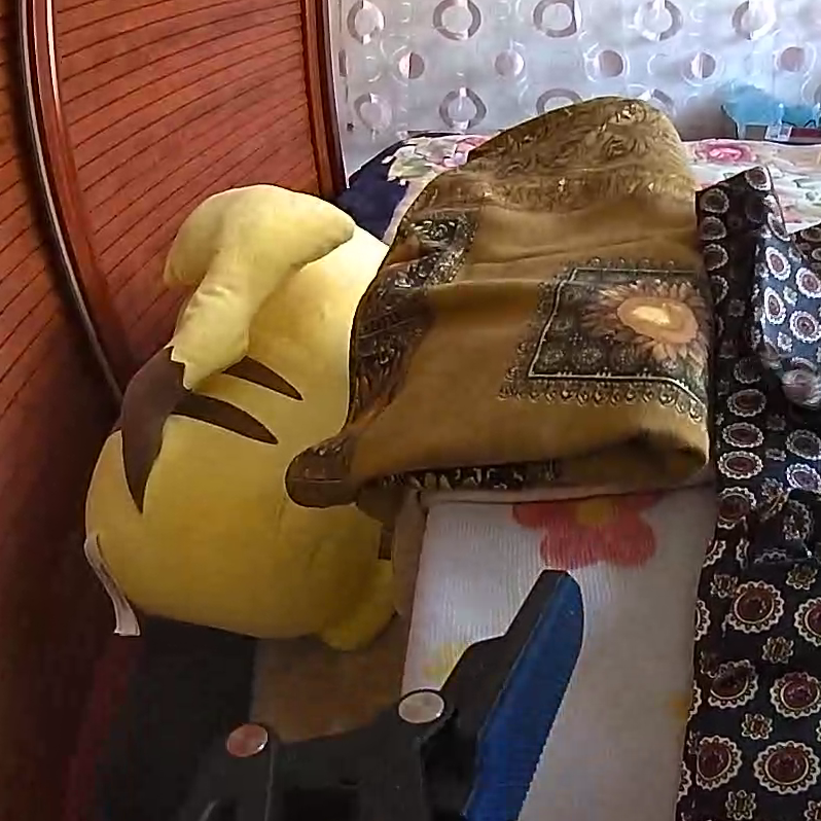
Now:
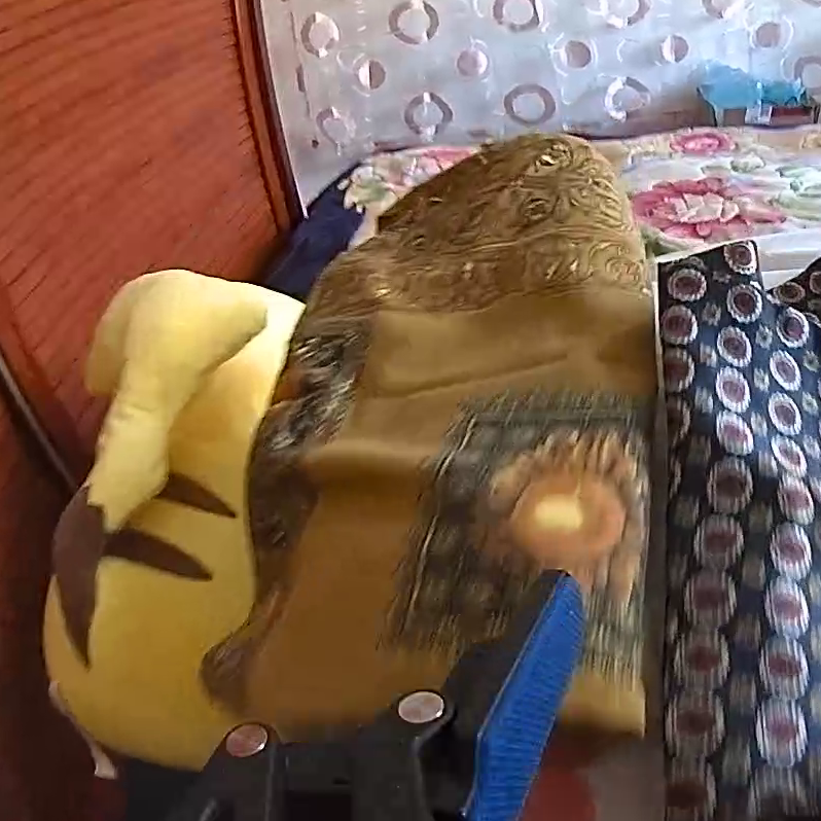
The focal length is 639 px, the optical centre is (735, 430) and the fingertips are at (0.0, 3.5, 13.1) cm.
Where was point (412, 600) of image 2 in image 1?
[533, 362]
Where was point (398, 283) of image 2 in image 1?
[500, 190]
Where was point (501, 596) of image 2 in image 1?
[608, 355]
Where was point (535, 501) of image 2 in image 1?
[633, 307]
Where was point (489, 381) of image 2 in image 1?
[583, 252]
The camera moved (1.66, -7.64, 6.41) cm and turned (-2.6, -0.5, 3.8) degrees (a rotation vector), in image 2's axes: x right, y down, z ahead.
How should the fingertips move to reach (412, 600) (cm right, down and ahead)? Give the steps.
Same point in image 1: (533, 362)
Lens distortion: too large to triangulate
Depth ≈ 15.9 cm
Right of the camera ≈ -9.1 cm
Down from the camera ≈ 4.8 cm
Offset = (right, down, depth) − fingertips = (-9.1, 4.8, 15.9) − (0.0, 3.5, 13.1) = (-9.1, 1.3, 2.8) cm
Between the fingers? no
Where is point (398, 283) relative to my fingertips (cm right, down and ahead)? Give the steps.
Same point in image 1: (500, 190)
Lens distortion: too large to triangulate
Depth ≈ 27.0 cm
Right of the camera ≈ -16.2 cm
Down from the camera ≈ -7.0 cm
Offset = (right, down, depth) − fingertips = (-16.2, -7.0, 27.0) − (0.0, 3.5, 13.1) = (-16.2, -10.5, 13.9) cm
Between the fingers? no
